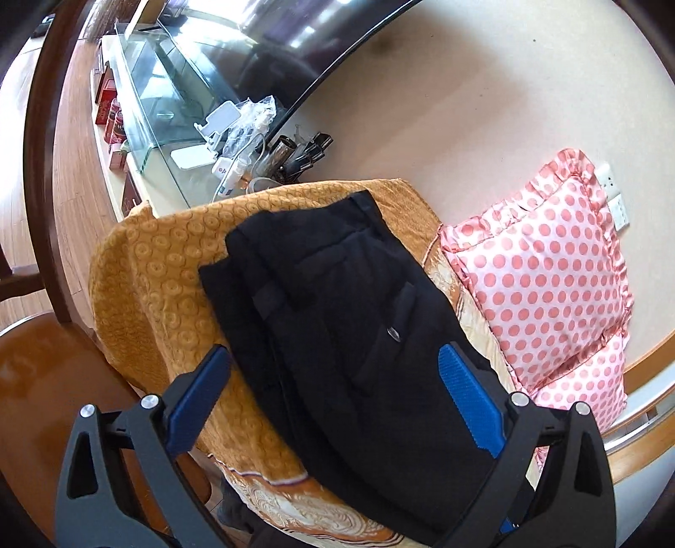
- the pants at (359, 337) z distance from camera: 14.0 centimeters
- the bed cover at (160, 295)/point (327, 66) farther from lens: Point (327, 66)
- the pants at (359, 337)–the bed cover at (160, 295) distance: 10.5 centimeters
